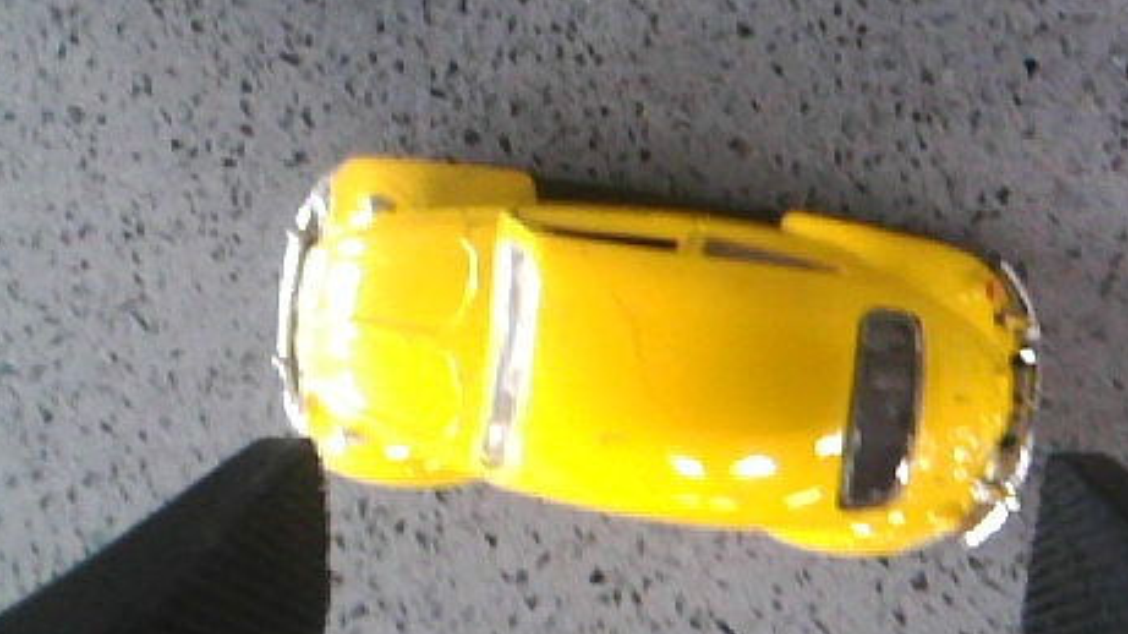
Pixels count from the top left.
1. The yellow beetle @ <818, 380> width? Use a full sentence.
The estimated width of the yellow beetle @ <818, 380> is 1.7 inches.
2. How far does the camera sit from the yellow beetle @ <818, 380>? Use a full sentence.
The distance from the camera to the yellow beetle @ <818, 380> comes out to 6.4 inches.
3. Can u tell how long the yellow beetle @ <818, 380> is
Use a full sentence.
The actual length of the yellow beetle @ <818, 380> is close to 4.4 inches.
